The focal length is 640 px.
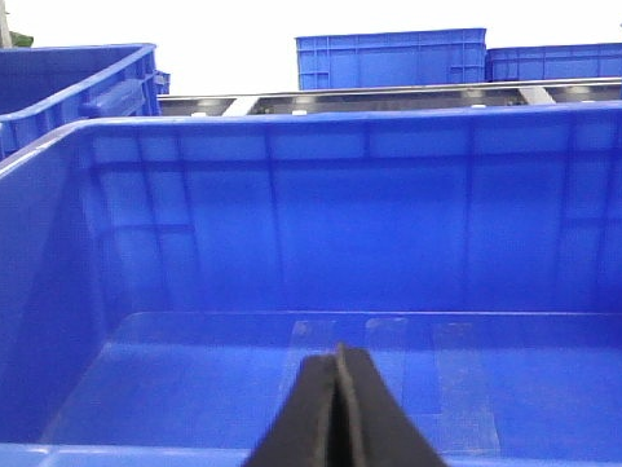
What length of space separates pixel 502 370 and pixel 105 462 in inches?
12.60

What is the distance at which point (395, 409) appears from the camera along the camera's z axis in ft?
0.301

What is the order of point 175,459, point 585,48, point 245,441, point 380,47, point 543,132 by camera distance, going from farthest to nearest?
point 585,48
point 380,47
point 543,132
point 245,441
point 175,459

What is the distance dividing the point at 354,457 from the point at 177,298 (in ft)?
1.465

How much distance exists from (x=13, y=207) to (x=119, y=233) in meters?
0.116

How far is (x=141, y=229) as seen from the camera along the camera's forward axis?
489 mm

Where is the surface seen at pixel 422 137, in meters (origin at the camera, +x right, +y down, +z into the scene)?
(0.076, -0.065, 0.430)

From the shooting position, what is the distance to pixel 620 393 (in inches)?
15.83

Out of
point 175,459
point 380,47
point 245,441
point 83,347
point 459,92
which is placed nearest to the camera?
point 175,459

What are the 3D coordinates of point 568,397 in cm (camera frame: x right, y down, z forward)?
(16.2, 10.4, 40.2)

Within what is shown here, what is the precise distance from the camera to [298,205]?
463 mm

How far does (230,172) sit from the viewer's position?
1.503ft

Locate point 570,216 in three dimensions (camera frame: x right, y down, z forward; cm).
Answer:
(18.2, -1.2, 44.4)

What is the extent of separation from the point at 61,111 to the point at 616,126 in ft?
1.413

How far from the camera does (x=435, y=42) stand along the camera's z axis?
1.422 metres

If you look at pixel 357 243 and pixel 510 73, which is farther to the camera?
pixel 510 73

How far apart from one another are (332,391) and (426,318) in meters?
0.401

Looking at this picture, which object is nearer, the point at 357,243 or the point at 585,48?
the point at 357,243

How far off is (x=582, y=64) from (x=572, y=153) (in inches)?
57.37

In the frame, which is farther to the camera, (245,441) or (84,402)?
(84,402)

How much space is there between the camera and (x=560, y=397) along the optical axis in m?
0.403

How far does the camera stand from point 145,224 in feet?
1.595

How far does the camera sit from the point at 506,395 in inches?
16.11
